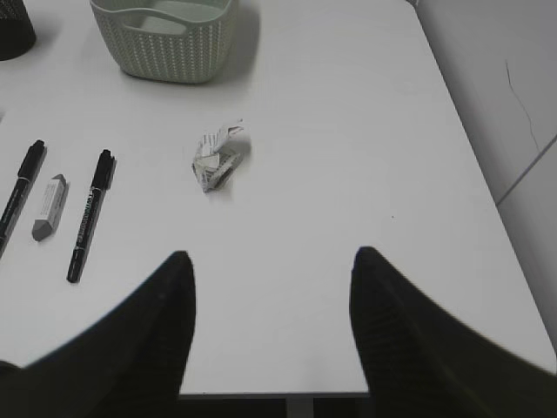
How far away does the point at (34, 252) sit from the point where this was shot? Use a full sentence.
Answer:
From the viewpoint of this photo, the point at (34, 252) is 36.1 centimetres away.
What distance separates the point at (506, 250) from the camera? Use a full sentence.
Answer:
The depth of the point at (506, 250) is 40.8 centimetres.
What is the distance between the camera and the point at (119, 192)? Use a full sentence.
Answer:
From the viewpoint of this photo, the point at (119, 192) is 40.5 centimetres away.
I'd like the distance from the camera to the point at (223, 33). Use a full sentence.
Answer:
From the viewpoint of this photo, the point at (223, 33) is 46.3 centimetres away.
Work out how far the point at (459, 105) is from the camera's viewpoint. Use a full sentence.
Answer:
The z-distance from the camera to the point at (459, 105) is 54.8 centimetres.
